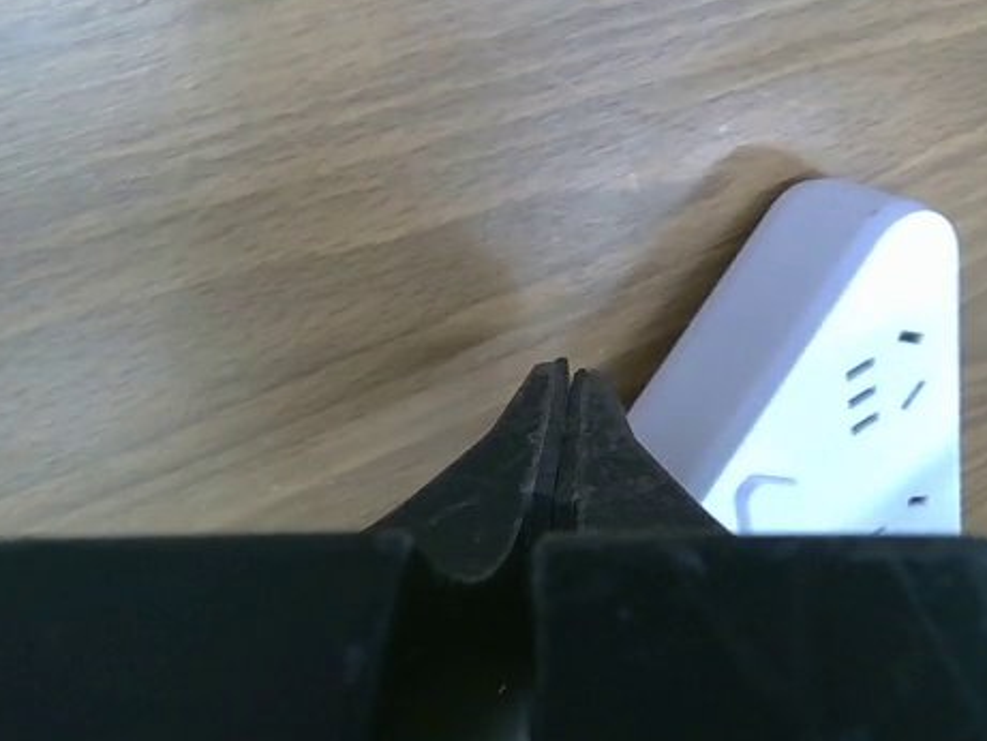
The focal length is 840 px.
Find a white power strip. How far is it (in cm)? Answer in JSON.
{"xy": [801, 407], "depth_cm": 15.4}
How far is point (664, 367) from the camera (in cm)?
17.1
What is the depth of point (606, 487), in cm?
9.0
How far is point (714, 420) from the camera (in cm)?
15.4
